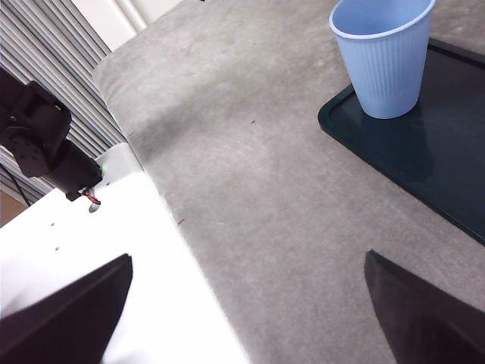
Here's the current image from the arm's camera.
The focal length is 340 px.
Picture this frame reflected across its vertical center line. On which side of the white platform @ (172, 322), left or right, does the cup @ (381, 34) land?
A. left
B. right
Answer: A
Suppose the cup @ (381, 34) moved straight down the image without any sideways drift. Would it end up in the left half of the frame?
A. yes
B. no
Answer: B
With scissors working up from the picture's bottom, which of the white platform @ (172, 322) or the cup @ (381, 34) do they reach first?
A. the white platform
B. the cup
Answer: A
